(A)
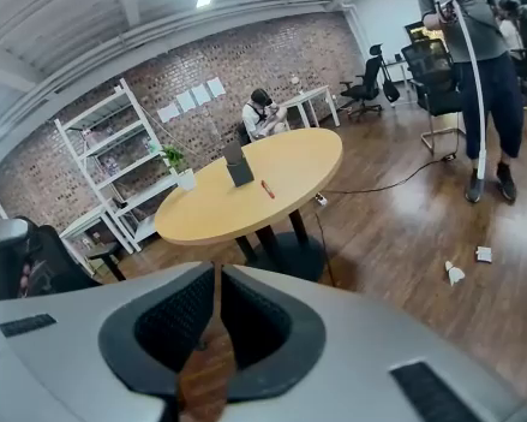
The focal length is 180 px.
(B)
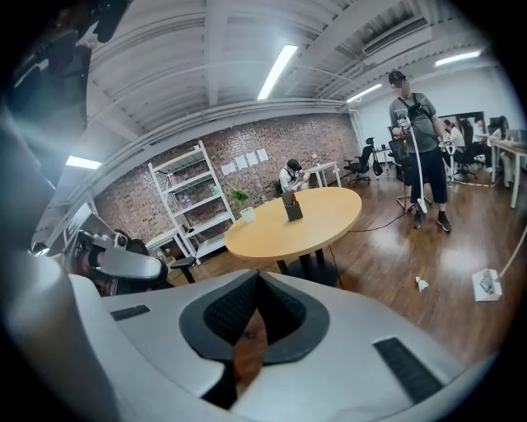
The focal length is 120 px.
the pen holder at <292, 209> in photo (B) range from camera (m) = 0.7
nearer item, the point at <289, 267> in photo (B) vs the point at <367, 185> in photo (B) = point at <289, 267> in photo (B)
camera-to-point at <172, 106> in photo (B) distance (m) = 1.6
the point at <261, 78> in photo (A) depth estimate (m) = 2.6
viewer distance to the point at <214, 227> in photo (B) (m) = 2.7
